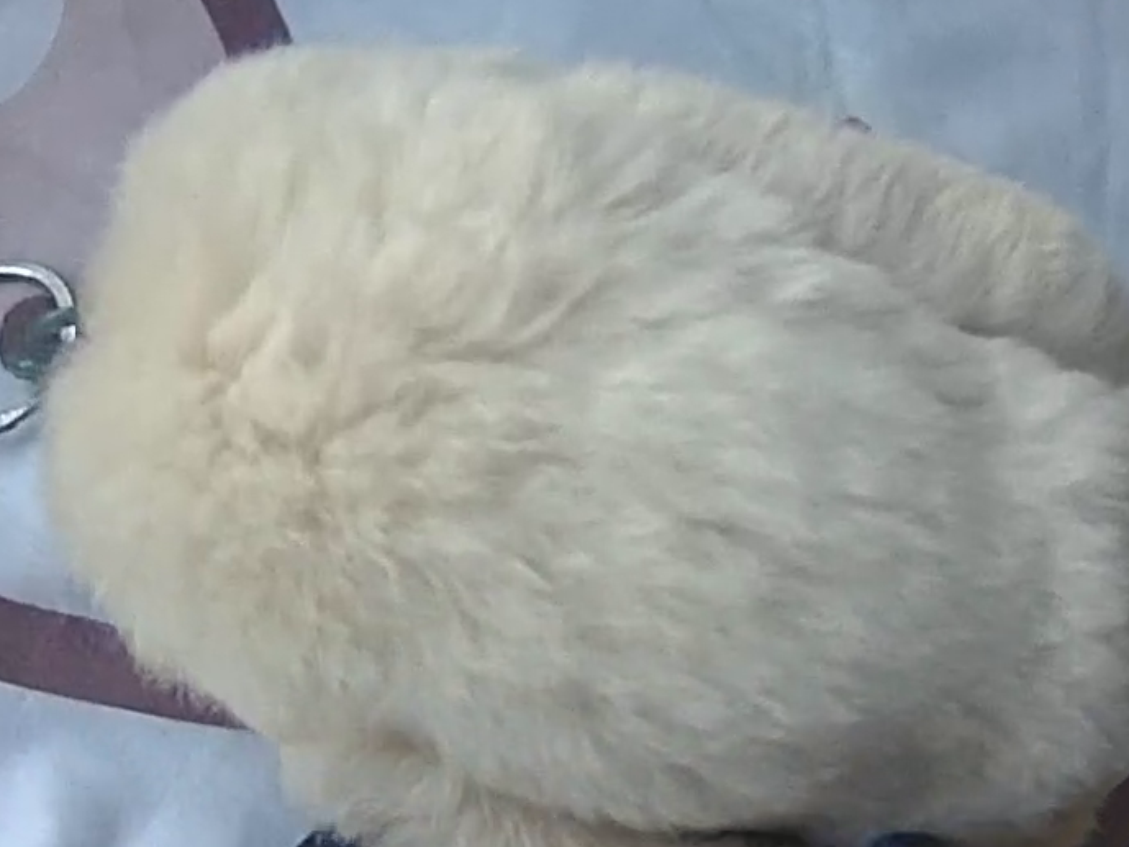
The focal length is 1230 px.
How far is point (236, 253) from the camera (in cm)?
11.2
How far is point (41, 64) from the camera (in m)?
0.174
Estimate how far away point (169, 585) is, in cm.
11.8
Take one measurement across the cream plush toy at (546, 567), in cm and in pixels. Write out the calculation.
True size ≈ 10.1 cm
Edge pixels: (337, 833), (888, 137)
Size in pixels = √((888 - 337)² + (833 - 137)²) = 888 px
